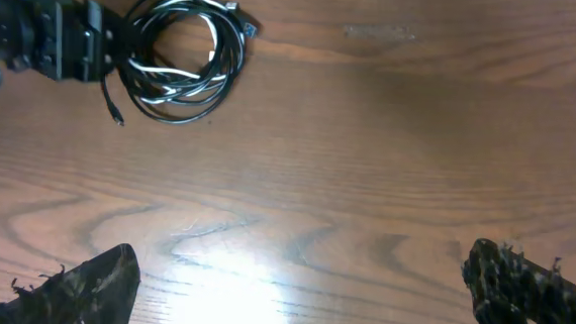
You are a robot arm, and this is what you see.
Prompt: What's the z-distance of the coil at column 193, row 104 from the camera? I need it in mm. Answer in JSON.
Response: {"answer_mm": 372}

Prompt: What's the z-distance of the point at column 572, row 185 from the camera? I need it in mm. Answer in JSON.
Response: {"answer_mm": 345}

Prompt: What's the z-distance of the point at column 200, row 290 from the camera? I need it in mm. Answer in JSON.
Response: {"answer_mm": 359}

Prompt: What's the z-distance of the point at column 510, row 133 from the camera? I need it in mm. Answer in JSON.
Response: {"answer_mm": 353}

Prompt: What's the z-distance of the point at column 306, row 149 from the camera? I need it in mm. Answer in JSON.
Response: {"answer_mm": 364}

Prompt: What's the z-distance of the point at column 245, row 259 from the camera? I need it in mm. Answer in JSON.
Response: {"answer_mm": 359}

